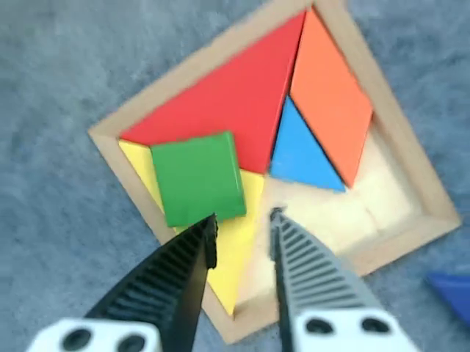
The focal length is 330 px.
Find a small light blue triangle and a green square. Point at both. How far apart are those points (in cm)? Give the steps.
Small light blue triangle: pixel (302, 158), depth ≈ 13.9 cm
Green square: pixel (199, 178), depth ≈ 13.7 cm
Difference across the image ≈ 4.4 cm
Depth difference = 13.9 - 13.7 = 0.2 cm
Total distance = sqrt(difference across the image^2 + depth difference^2) = sqrt(4.4^2 + 0.2^2) = 4.4 cm
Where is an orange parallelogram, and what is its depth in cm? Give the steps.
Position in the image: (330, 109)
Opposite edges: (302, 114), (356, 82)
Size in the image = sqrt((356 - 302)^2 + (114 - 82)^2) = 63 px
Actual size ≈ 2.4 cm
Distance from the camera = focal length * actual size / size in the image = 330 * 2.4 / 63 = 12.6 cm
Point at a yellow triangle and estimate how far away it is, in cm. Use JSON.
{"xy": [239, 257], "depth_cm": 14.9}
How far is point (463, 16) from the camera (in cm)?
13.3
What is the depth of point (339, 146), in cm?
13.7
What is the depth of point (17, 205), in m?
0.17
